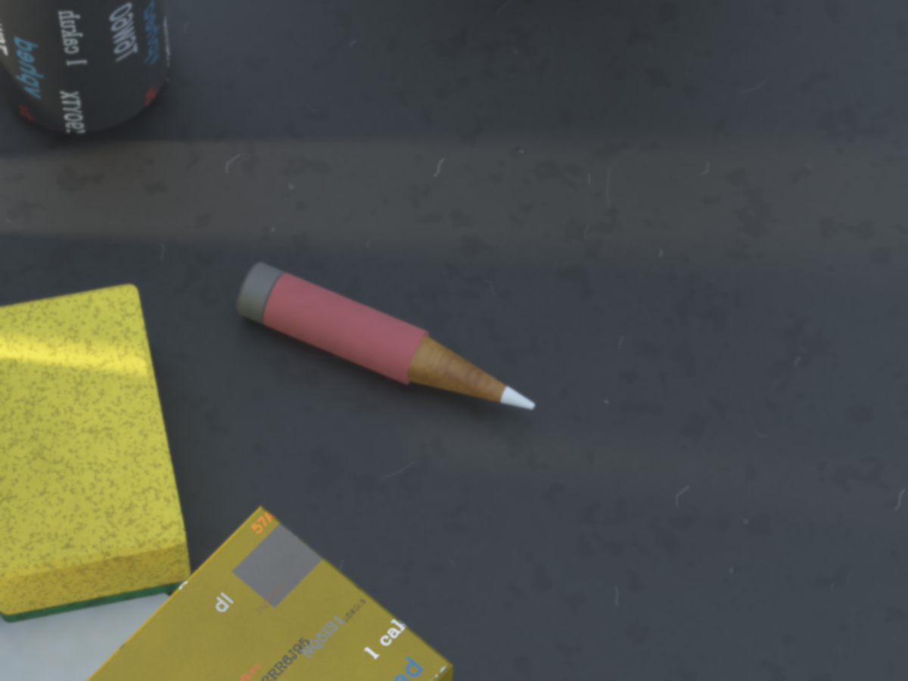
Question: Could you estimate how far the marker seen at (362, 335) is from the camera?
1: 92.8 cm
2: 48.7 cm
3: 25.5 cm
Answer: 1

Question: How far away does the spot at pixel (17, 495) sit from the point where this was shot?
1: 144.0 cm
2: 32.3 cm
3: 53.2 cm
4: 87.5 cm
Answer: 4

Question: Quick sanity check: the spot at pixel (87, 20) more than 43 cm out from the camera?
1: Yes
2: No
Answer: 1

Question: How far does the camera sit from the spot at pixel (329, 231)?
1: 96.6 cm
2: 48.9 cm
3: 68.7 cm
Answer: 1

Question: Find the distance between the spot at pixel (329, 231) and the marker seen at (362, 335).
1: 8.6 cm
2: 13.7 cm
3: 5.3 cm
Answer: 3

Question: What is the range offset of the spot at pixel (806, 50) behind the spot at pixel (87, 559)?
1: 7.2 cm
2: 13.8 cm
3: 26.4 cm
Answer: 2

Question: What's the z-distance of the spot at pixel (394, 376) from the camera?
1: 64.7 cm
2: 93.0 cm
Answer: 2

